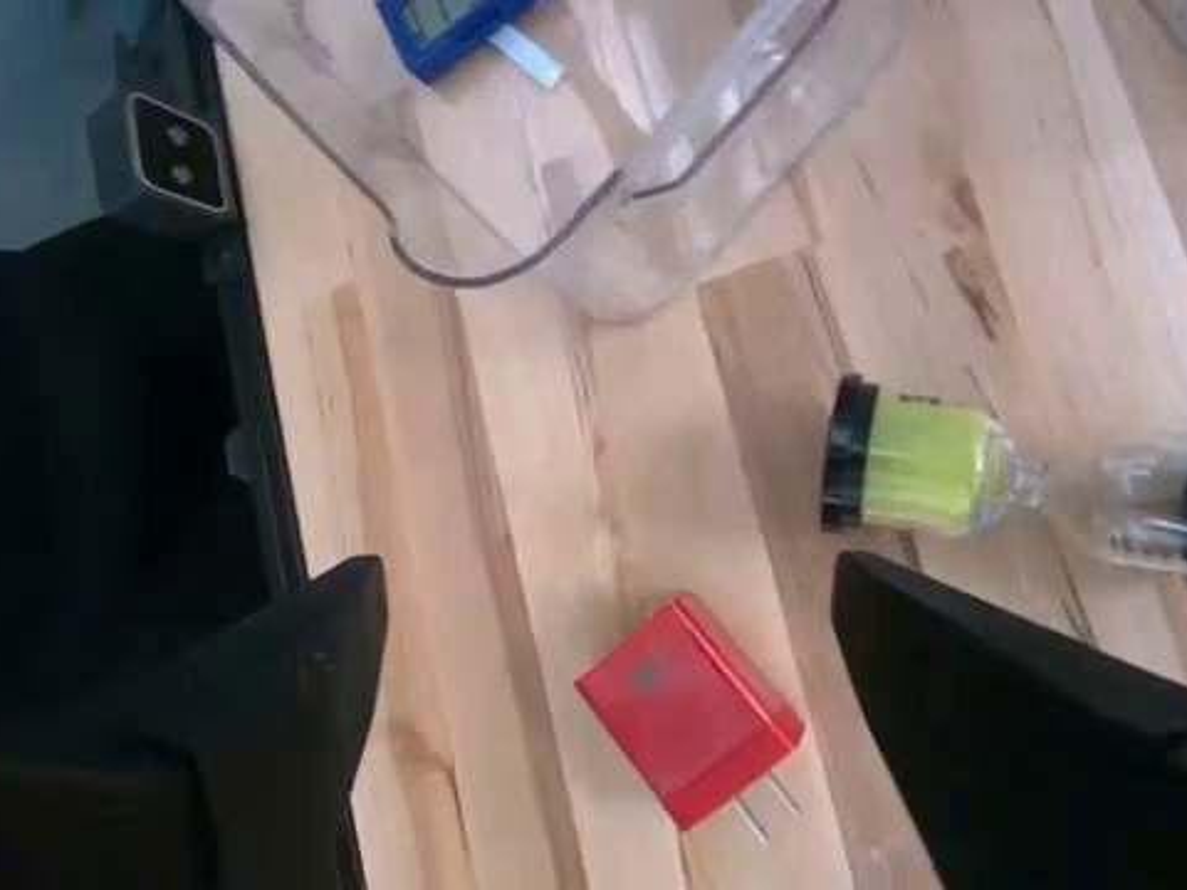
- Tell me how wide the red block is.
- 0.053 m.
